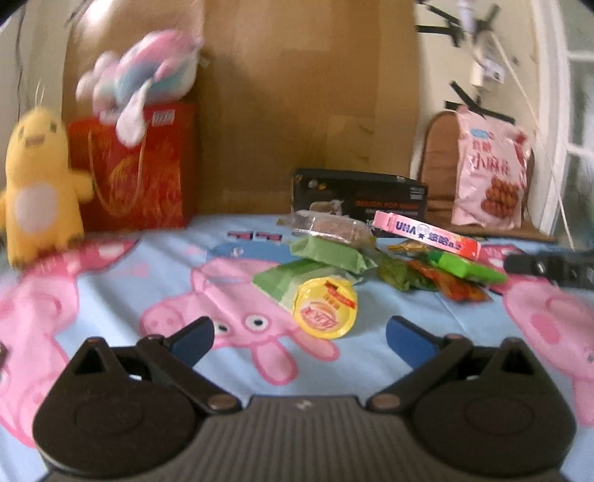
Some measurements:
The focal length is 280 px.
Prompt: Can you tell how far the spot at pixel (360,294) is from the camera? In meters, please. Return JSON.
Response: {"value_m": 0.27}

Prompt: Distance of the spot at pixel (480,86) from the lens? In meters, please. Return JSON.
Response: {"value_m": 0.41}

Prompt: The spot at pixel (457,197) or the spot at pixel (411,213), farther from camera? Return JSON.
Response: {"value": "spot at pixel (457,197)"}

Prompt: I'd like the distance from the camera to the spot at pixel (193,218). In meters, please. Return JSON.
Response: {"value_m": 0.46}

